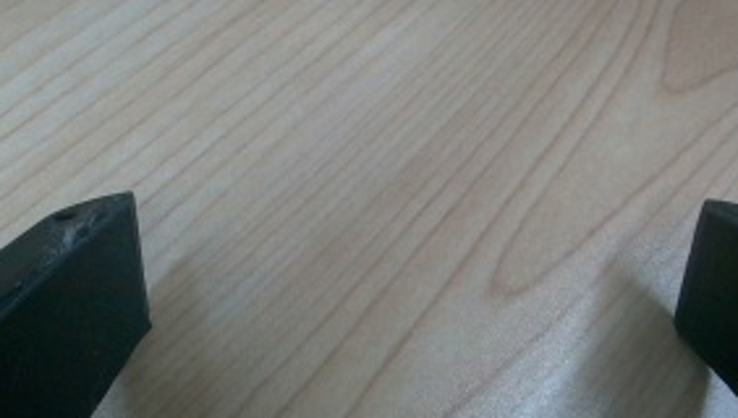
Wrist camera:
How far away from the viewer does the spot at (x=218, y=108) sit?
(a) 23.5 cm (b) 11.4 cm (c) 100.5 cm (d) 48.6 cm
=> b
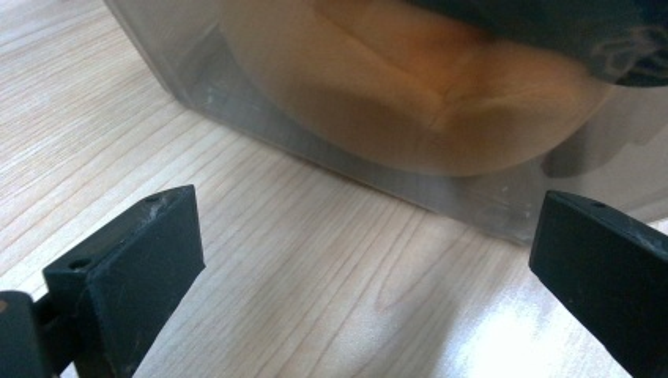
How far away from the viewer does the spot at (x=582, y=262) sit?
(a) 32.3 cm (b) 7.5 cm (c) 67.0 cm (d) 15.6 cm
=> b
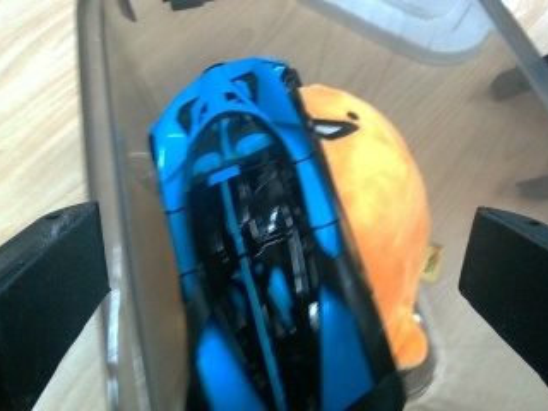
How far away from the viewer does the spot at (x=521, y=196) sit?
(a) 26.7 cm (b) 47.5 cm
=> a
